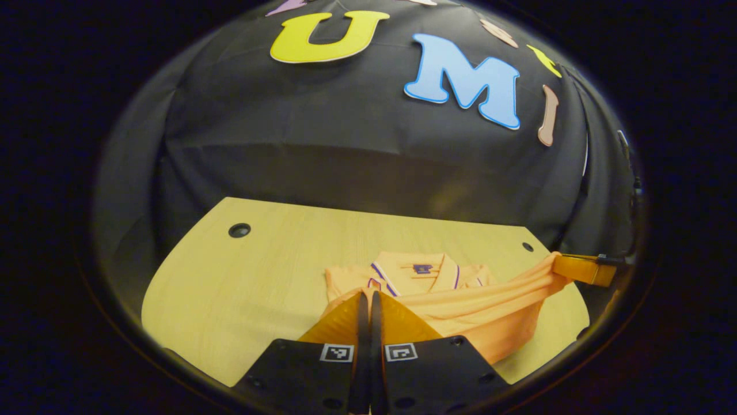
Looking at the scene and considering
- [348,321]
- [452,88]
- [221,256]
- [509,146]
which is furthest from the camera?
[509,146]

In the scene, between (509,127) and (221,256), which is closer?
(221,256)

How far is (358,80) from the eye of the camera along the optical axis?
361 millimetres

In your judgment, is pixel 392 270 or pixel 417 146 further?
pixel 417 146

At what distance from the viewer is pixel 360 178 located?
0.488 m

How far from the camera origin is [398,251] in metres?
0.392

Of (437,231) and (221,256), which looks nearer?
(221,256)

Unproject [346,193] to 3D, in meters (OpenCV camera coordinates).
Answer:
(-0.062, -0.056, 0.513)

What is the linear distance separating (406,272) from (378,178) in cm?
28.7

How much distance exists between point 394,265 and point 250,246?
29.9 centimetres

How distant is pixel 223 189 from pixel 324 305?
54.8 centimetres

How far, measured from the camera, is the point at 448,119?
0.399 m

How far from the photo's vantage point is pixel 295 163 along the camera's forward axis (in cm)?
45.9

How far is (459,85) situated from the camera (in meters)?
0.345

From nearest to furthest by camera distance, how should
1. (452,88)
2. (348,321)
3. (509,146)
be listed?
(348,321) < (452,88) < (509,146)

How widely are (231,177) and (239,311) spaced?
0.469 metres

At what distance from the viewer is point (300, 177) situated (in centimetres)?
48.1

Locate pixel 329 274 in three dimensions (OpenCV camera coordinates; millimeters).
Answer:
(-66, 120, 289)

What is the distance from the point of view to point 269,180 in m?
0.481

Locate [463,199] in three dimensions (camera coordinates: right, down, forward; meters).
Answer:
(0.299, -0.042, 0.525)

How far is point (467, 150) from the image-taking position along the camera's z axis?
1.452 feet

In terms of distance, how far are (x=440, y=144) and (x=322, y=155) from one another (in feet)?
1.037

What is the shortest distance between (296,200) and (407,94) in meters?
0.464
